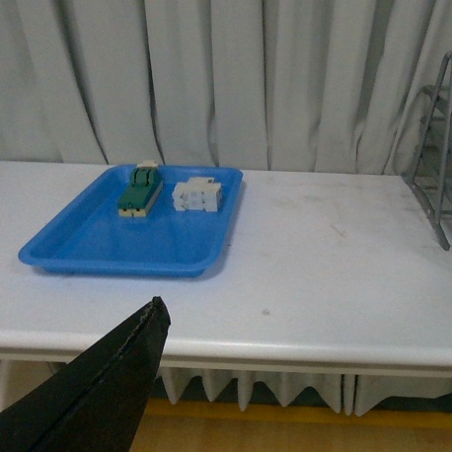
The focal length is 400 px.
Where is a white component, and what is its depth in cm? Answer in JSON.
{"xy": [197, 194], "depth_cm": 65.8}
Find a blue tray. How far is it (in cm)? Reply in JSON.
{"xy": [87, 239], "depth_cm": 59.5}
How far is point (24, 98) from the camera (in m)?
0.76
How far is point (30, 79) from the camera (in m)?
0.73
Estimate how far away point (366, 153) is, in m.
0.78
